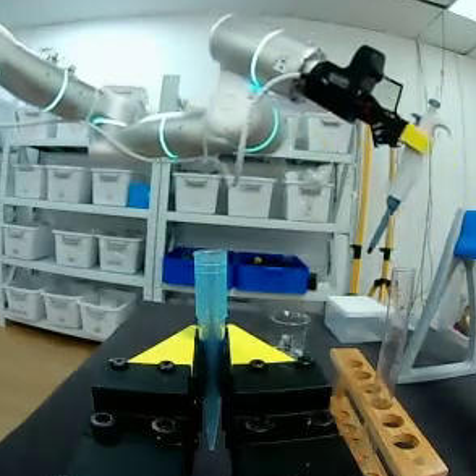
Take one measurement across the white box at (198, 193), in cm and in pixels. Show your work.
True span ~ 25.1 cm
Edges: (175, 193), (217, 193)
Apparent span = 217 - 175 = 42 px
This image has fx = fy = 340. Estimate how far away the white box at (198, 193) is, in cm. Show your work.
Distance = focal length * true span / apparent span = 340 * 25.1 / 42 = 203.2 cm
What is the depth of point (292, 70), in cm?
44.6
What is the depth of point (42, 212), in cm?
260.0
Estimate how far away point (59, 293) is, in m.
2.156
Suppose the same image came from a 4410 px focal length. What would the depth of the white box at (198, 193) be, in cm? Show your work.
Distance = focal length * true span / apparent span = 4410 * 25.1 / 42 = 2635.5 cm
